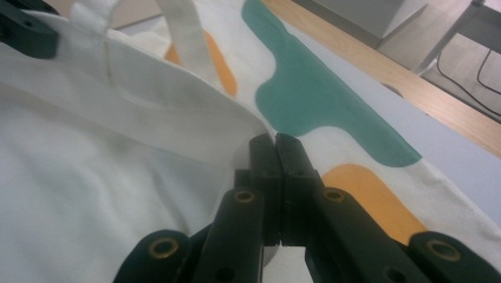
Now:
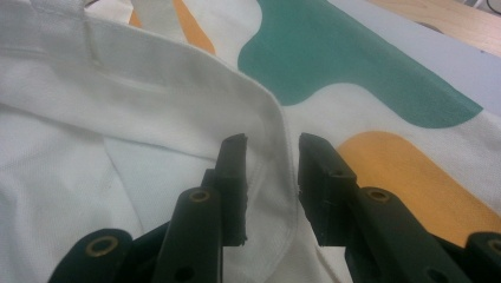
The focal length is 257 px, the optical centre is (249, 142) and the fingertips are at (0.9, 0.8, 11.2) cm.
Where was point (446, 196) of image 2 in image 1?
[396, 214]
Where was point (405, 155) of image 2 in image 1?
[372, 183]
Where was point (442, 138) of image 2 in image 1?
[396, 174]
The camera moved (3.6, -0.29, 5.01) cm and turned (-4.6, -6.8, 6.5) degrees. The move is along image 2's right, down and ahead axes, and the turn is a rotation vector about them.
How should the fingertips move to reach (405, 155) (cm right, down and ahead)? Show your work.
In image 1: (372, 183)
Lens distortion: small
Corrected for the turn = (372, 183) rotated by (4.6, 6.8, -6.5) degrees = (414, 147)
Parallax in x = 414 - 405 = 9 px, too small to triangulate
Estimated depth: about 16.4 cm
Right of the camera = (x - centre x) * depth / focal length = (405 - 249) * 16.4 / 257 = 10.0 cm
Down from the camera = (y - centre y) * depth / focal length = (155 - 142) * 16.4 / 257 = 0.8 cm
Offset = (right, down, depth) - fingertips = (10.0, 0.8, 16.4) - (0.9, 0.8, 11.2) = (9.1, 0.0, 5.2) cm
Would the fingertips close on that exact spot? no
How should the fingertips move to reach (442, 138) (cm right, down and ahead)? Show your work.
In image 1: (396, 174)
Lens distortion: small
Corrected for the turn = (396, 174) rotated by (4.6, 6.8, -6.5) degrees = (441, 135)
Parallax in y = 135 - 138 = -3 px, too small to triangulate
Estimated depth: about 17.2 cm
Right of the camera: about 13.1 cm
Down from the camera: about -0.2 cm
Offset = (right, down, depth) - fingertips = (13.1, -0.2, 17.2) - (0.9, 0.8, 11.2) = (12.2, -1.0, 6.0) cm
Would the fingertips close on that exact spot? no
